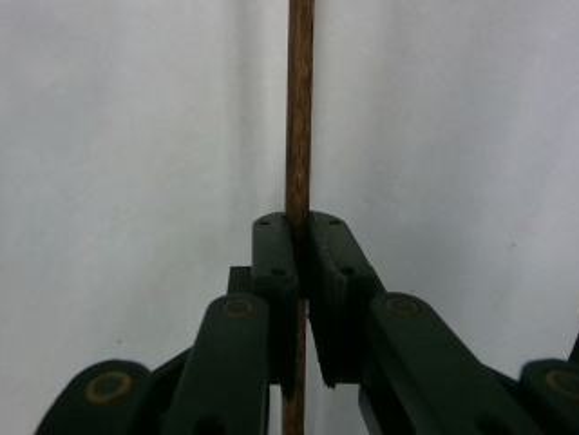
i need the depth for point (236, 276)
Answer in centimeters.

9.0 centimeters

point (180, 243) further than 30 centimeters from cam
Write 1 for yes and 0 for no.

0

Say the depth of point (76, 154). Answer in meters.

0.112 meters

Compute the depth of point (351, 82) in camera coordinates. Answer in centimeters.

11.9 centimeters

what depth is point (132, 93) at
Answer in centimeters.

11.1 centimeters

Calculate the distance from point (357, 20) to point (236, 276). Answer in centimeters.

8.2 centimeters

